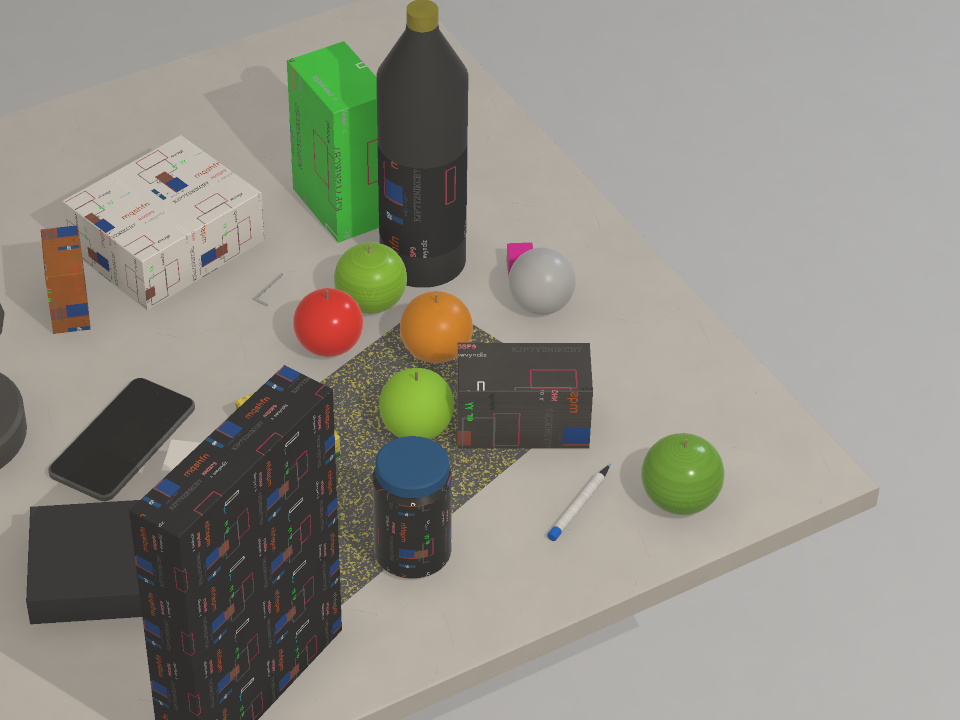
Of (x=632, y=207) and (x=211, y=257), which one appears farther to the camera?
(x=632, y=207)

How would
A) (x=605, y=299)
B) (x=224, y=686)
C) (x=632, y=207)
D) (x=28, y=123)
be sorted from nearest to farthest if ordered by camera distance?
(x=224, y=686), (x=605, y=299), (x=28, y=123), (x=632, y=207)

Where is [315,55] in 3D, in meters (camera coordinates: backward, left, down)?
(-2.469, 0.165, -0.306)

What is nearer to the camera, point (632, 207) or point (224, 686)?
point (224, 686)

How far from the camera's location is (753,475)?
2.293 m

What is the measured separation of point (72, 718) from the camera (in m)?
2.078

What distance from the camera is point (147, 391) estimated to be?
2.350m

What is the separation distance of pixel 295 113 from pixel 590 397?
466 mm

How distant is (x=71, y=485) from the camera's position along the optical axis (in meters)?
2.264

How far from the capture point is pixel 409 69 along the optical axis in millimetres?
2305

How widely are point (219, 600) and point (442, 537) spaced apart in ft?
0.977

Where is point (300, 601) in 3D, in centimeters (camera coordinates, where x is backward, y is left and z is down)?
(-205.4, 15.0, 20.2)

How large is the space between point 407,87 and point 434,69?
0.031m

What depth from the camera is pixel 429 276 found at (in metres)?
2.464

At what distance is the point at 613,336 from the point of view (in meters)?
2.426

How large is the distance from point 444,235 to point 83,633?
1.829 ft

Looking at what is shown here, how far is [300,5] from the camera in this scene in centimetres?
397.7
